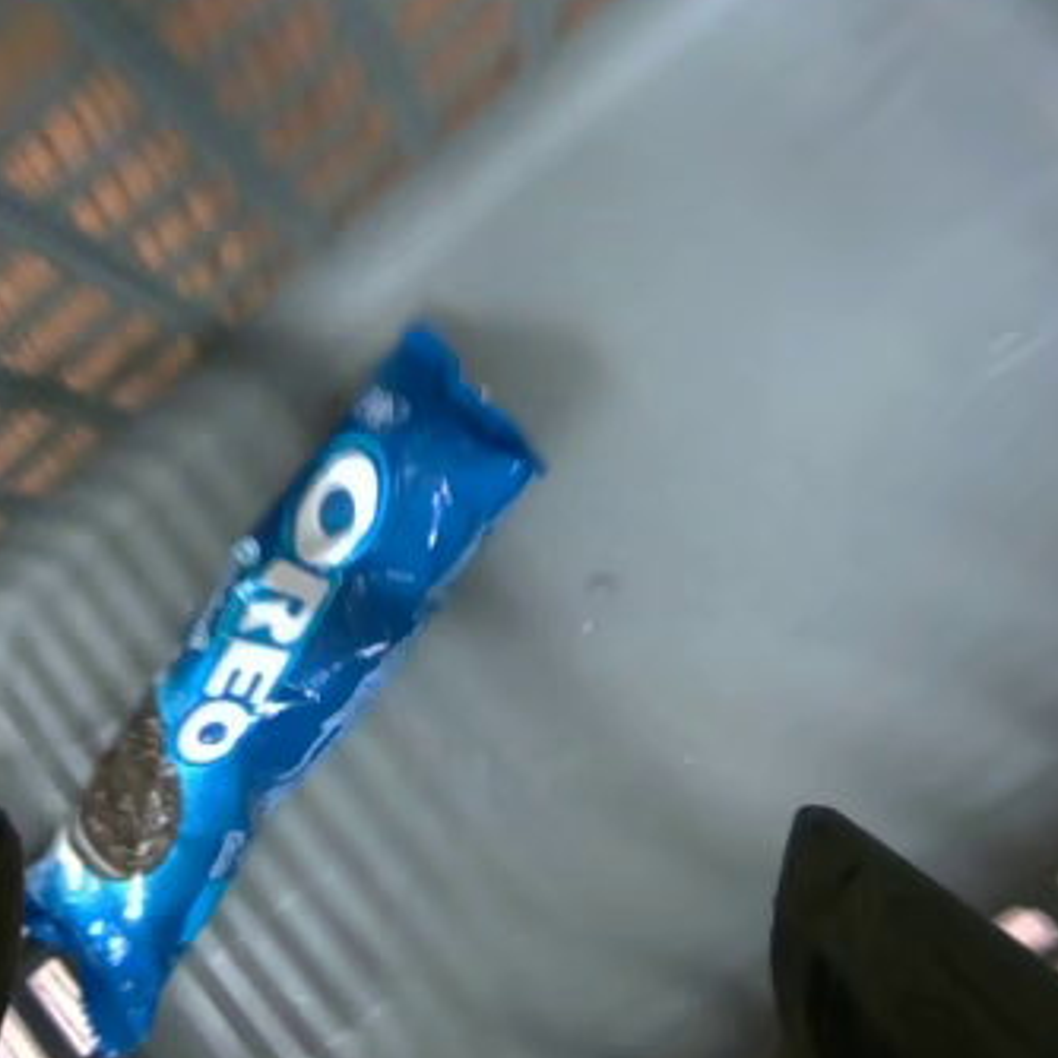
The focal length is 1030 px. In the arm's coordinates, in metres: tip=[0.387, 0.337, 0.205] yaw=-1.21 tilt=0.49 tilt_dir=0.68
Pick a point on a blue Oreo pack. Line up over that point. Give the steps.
Blue Oreo pack: pixel (286, 657)
Spot straight below the gripper: (496, 630)
Offset right in the image ≈ -0.050 m
Offset up in the image ≈ -0.004 m
Image right, in the arm's axes = (cos(yaw), sin(yaw)) = (cos(-1.21), sin(-1.21)) = (0.353, -0.936)
Image up, in the arm's axes = (-sin(yaw), cos(yaw)) = (0.936, 0.353)
Move = offset right × image right + offset up × image up = -0.050 × (0.353, -0.936) + (-0.004) × (0.936, 0.353) = (-0.021, 0.045) m
Target = tip + move = (0.387, 0.337) + (-0.021, 0.045) = (0.366, 0.382) m
Length of the move = √((-0.021)² + 0.045²) = 0.050 m
Already lined up (within 0.02 m)? 0.050 ≥ 0.02, so no
